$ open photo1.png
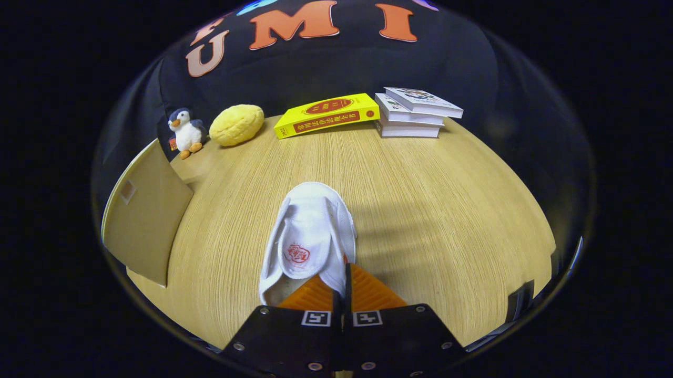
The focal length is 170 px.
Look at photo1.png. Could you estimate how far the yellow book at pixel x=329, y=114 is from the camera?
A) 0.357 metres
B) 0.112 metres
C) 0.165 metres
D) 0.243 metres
A) 0.357 metres
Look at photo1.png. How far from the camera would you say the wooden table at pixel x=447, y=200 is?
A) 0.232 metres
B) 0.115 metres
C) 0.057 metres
A) 0.232 metres
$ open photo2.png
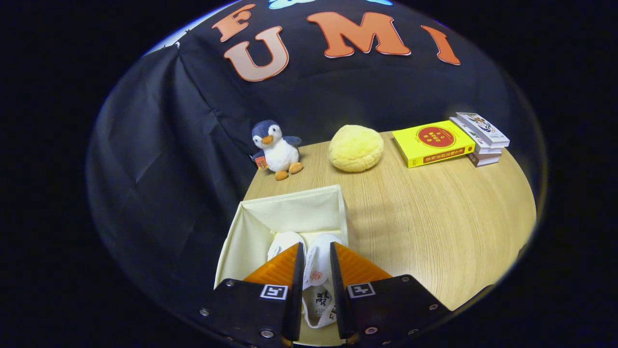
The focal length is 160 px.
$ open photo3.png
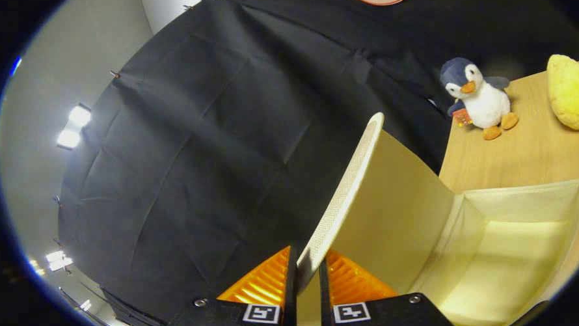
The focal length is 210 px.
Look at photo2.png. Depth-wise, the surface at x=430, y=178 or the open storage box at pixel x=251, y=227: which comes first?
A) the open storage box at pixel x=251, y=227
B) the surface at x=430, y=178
A) the open storage box at pixel x=251, y=227
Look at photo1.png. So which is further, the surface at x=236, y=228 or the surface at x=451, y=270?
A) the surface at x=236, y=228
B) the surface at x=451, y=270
A) the surface at x=236, y=228
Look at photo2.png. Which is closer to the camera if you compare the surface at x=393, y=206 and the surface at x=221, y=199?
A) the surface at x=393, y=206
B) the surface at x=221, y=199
A) the surface at x=393, y=206
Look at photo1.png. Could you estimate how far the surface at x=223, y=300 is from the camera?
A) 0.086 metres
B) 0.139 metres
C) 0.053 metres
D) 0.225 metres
B) 0.139 metres
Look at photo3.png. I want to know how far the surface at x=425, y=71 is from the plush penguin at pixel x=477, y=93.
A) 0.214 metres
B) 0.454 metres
B) 0.454 metres
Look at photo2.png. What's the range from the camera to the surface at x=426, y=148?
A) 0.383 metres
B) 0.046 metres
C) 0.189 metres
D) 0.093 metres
A) 0.383 metres
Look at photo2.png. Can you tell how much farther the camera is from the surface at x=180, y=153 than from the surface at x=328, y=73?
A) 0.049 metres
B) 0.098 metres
B) 0.098 metres
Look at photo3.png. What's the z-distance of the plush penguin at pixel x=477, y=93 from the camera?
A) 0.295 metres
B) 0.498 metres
A) 0.295 metres
